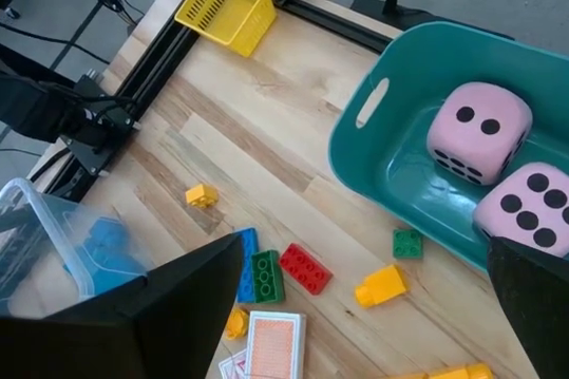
**Question:** Were the small yellow block at 240,329 and the yellow-orange block at 384,284 swapped, would the camera then see the small yellow block at 240,329 to the right or left of the yellow-orange block at 384,284?
**Answer:** Right.

**Question:** Splitting the image down the middle and listing items per half, on which half's list, left or right, does the yellow-orange block at 384,284 appear?
**Answer:** Right.

